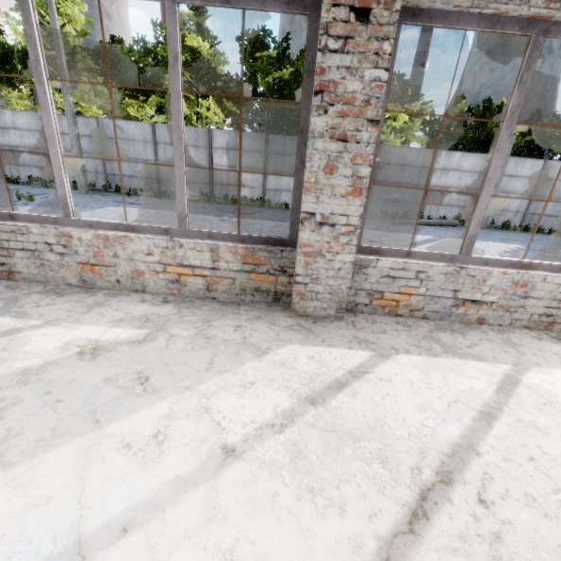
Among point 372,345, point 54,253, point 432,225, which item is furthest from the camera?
point 432,225

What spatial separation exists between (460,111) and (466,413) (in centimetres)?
2471

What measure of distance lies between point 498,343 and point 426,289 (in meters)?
0.91

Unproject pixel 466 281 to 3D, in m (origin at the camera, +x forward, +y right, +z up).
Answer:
(3.34, 2.09, -0.01)

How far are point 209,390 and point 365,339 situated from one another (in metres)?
1.62

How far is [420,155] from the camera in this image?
53.0 feet

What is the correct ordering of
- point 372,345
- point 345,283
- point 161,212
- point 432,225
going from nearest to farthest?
point 372,345 → point 345,283 → point 161,212 → point 432,225

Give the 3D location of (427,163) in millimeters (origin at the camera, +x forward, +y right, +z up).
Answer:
(16291, 8013, 6344)

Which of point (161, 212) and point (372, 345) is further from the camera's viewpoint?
point (161, 212)

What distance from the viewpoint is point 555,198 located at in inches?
651

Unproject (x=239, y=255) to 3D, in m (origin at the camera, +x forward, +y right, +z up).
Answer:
(3.38, -0.45, 0.28)

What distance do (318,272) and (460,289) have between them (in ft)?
5.49

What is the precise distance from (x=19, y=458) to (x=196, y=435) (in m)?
0.94

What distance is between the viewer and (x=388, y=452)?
1885 mm

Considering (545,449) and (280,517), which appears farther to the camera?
(545,449)

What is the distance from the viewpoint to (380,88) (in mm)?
2533

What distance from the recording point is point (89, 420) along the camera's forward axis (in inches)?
76.9

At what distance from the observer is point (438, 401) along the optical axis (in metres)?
2.33

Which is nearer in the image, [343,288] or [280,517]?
[280,517]

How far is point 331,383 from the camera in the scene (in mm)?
2432

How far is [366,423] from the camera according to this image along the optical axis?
208 centimetres

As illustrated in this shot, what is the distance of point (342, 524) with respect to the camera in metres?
1.49

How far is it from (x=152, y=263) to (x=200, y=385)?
1757 millimetres
